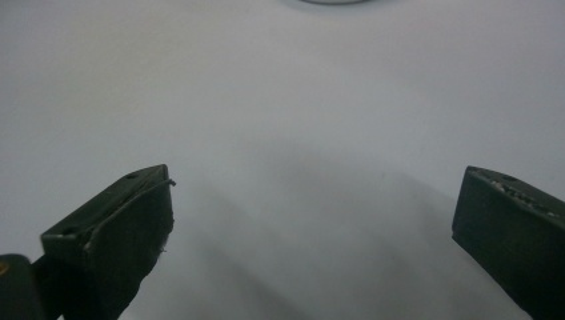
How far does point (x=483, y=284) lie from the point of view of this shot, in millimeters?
It's about 104 mm away.
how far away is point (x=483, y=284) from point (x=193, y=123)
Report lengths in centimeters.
About 15.2 cm, straight-line.
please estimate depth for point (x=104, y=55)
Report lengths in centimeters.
Estimated at 21.3 cm.
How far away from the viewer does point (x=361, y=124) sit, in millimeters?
That's 152 mm.
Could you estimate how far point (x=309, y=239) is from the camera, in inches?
That's 4.7 in.
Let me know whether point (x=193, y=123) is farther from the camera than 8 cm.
Yep.
